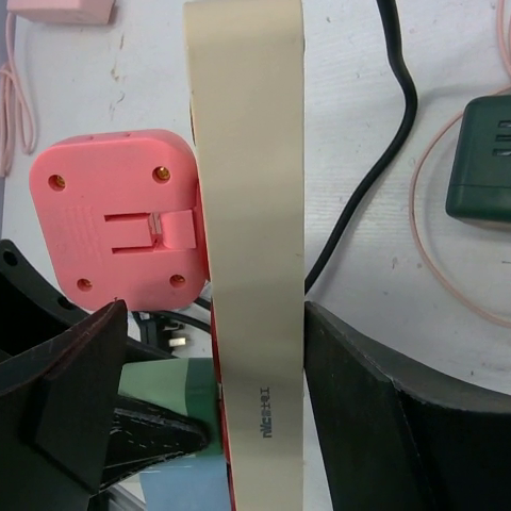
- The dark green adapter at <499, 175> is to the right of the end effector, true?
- Yes
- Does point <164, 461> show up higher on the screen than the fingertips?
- No
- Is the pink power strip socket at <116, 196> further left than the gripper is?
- Yes
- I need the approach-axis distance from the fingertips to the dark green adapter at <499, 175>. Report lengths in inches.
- 2.6 in
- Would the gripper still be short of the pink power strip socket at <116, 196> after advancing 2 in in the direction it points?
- No
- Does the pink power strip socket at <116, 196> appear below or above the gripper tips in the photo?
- Above
